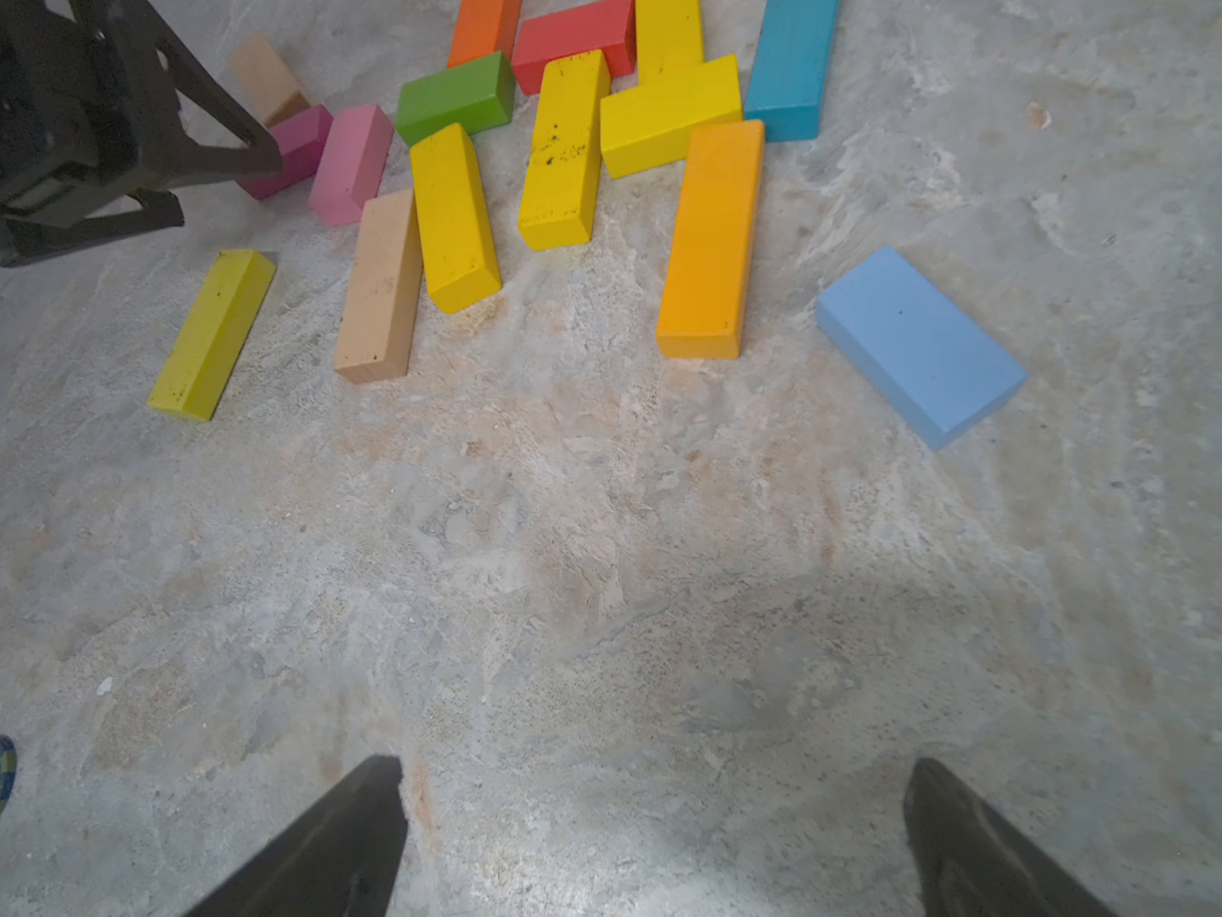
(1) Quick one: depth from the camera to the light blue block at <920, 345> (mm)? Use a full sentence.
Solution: The light blue block at <920, 345> sits 160 mm from the camera.
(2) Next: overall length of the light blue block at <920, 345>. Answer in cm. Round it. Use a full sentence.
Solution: The longest visible dimension of the light blue block at <920, 345> is 6 cm.
